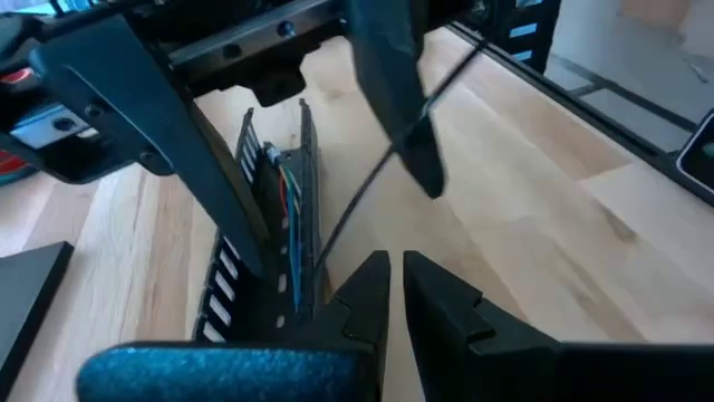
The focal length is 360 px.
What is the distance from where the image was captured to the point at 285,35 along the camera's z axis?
12.7 centimetres

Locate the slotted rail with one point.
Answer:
(281, 261)

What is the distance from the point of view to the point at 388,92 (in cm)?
10.0

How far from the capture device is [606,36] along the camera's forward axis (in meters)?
1.811

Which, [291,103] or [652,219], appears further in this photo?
[291,103]

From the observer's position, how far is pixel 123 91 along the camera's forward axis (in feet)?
0.311

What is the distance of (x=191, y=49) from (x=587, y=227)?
0.225m

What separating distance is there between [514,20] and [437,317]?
0.568 metres

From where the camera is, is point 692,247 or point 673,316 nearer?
point 673,316

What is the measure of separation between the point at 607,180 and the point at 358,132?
191 millimetres

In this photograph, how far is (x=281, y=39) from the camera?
0.420 ft

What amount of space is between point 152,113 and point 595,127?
30.5cm

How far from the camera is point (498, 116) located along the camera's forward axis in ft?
1.012

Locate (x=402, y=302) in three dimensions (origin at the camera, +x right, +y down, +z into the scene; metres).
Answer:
(0.023, 0.054, 0.198)

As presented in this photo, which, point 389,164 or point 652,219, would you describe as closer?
point 652,219

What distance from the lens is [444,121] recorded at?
0.314 metres

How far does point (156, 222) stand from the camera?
0.272 meters

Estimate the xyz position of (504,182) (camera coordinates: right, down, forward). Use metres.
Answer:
(0.101, -0.015, 0.252)
